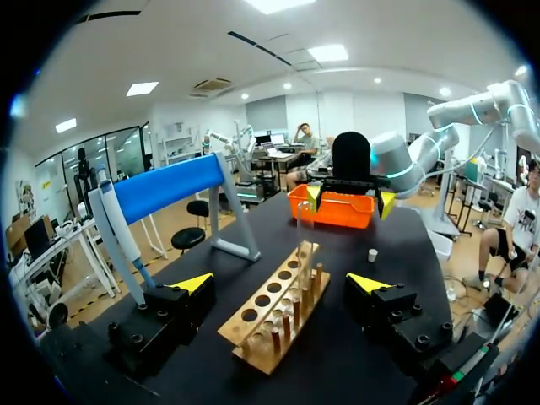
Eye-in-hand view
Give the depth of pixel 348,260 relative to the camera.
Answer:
41.4 cm.
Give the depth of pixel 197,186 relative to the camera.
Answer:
32.3 cm.
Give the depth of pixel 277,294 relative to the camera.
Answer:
23.6 cm.
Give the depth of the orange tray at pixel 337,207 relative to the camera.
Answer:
53.9 cm.
